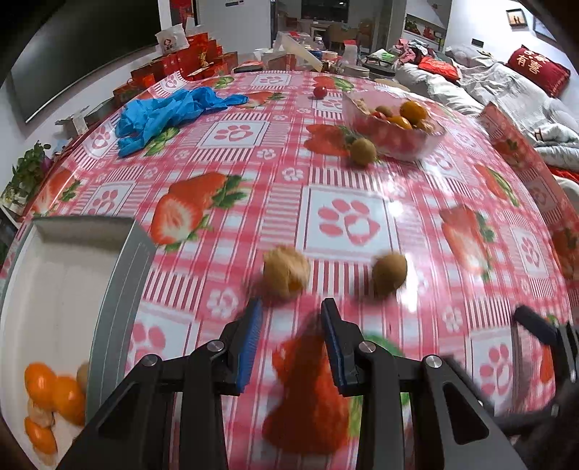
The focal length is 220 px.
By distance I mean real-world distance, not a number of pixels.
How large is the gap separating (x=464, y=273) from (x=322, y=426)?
15.2cm

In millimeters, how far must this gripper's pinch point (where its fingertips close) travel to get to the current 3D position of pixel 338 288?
31

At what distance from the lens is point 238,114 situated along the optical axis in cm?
26.5

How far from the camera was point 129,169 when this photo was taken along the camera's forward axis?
0.674ft

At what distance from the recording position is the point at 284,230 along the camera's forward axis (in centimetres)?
15.8

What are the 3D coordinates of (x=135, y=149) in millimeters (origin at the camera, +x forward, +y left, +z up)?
(222, 208, 130)

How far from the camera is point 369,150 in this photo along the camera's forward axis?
18.7cm

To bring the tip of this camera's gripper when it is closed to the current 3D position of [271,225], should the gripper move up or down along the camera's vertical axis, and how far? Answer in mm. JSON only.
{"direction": "up", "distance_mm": 51}

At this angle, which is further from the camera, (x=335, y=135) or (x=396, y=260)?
(x=335, y=135)

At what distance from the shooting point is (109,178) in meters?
0.200

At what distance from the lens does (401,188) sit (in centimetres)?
18.7

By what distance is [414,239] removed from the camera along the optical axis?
15.7cm

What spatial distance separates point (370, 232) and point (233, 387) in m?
0.137

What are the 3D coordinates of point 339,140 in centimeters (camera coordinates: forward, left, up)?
(22.7, -5.4, 12.0)

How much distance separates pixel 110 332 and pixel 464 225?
0.289 meters

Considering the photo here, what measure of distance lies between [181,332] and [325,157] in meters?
0.194

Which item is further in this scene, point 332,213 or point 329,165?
point 329,165

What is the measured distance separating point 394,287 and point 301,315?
0.190ft

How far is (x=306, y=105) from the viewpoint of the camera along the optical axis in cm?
28.2

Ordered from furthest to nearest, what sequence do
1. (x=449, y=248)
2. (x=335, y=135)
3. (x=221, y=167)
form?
1. (x=335, y=135)
2. (x=221, y=167)
3. (x=449, y=248)

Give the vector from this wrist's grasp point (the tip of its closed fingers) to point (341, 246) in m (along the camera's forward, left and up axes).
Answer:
(0.021, -0.034, 0.036)

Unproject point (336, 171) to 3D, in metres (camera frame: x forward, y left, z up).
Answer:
(0.195, -0.041, 0.070)

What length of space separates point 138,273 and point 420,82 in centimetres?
209.6

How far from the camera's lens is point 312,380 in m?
0.105

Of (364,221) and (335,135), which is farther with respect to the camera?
(335,135)

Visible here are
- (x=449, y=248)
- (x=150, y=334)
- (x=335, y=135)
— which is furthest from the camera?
(x=335, y=135)

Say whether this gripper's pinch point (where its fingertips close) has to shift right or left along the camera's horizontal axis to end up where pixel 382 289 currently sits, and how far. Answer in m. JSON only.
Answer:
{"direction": "right", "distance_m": 0.056}
